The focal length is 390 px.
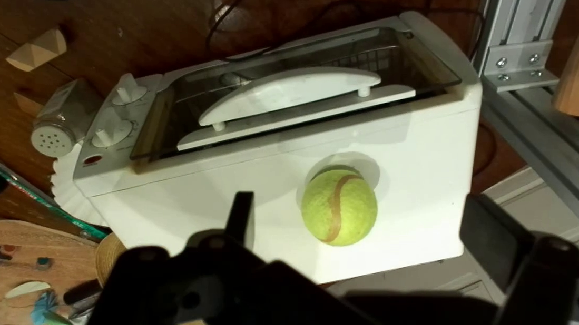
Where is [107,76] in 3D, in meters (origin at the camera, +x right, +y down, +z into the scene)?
(-0.226, -0.107, 0.478)

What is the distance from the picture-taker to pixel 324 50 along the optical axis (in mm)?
438

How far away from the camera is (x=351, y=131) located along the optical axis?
31.8cm

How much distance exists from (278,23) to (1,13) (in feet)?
1.000

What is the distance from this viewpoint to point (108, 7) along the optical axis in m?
0.428

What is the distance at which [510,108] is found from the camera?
0.436 m

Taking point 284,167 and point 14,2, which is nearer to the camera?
point 284,167

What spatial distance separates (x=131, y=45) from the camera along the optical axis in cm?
45.7

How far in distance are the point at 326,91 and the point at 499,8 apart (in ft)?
0.895

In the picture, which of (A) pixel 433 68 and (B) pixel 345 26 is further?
(B) pixel 345 26

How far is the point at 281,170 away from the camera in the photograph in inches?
13.24

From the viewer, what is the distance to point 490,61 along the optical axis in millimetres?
474

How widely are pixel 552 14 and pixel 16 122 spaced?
2.204ft

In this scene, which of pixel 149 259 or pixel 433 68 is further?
pixel 433 68

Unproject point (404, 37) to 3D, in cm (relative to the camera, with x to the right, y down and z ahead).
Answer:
(12.0, -13.2, 40.8)

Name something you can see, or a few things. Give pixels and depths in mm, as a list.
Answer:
- door handle (288, 98): 299 mm
- knobs (110, 128): 358 mm

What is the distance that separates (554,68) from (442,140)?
0.314 metres

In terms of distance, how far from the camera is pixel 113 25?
1.445 ft
